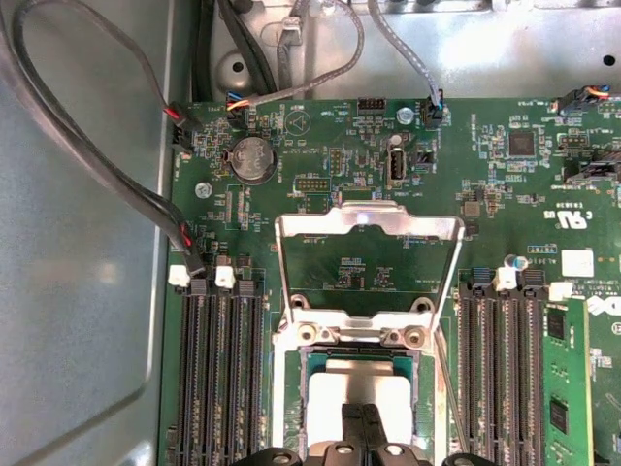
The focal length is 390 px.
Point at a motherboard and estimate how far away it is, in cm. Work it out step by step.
Pixel: (520, 288)
Endpoints: (390, 100), (390, 435)
Apparent size = 435 - 100 = 335 px
True size ≈ 14.7 cm
Distance = focal length · true size / apparent size = 390 · 14.7 / 335 = 17.1 cm
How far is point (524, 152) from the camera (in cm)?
17.2
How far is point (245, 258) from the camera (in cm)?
17.7
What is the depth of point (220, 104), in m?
0.187
